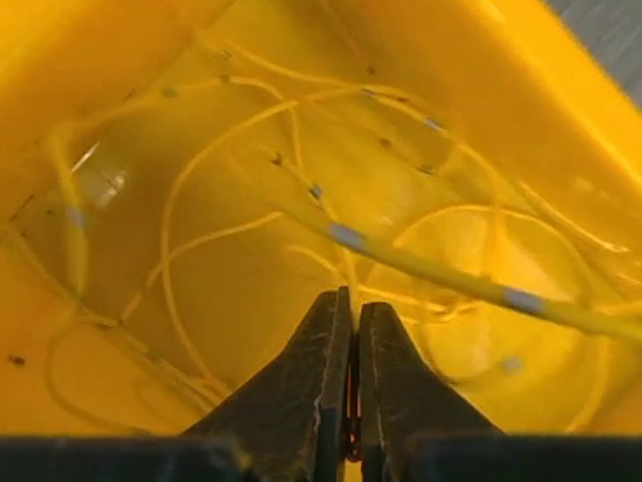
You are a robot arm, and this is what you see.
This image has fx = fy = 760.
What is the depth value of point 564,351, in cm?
19.0cm.
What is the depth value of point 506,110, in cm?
13.7cm.
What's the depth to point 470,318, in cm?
18.8cm.
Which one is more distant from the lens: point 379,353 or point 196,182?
Point 196,182.
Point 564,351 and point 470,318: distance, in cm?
2.6cm.
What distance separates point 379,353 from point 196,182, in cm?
8.9cm.
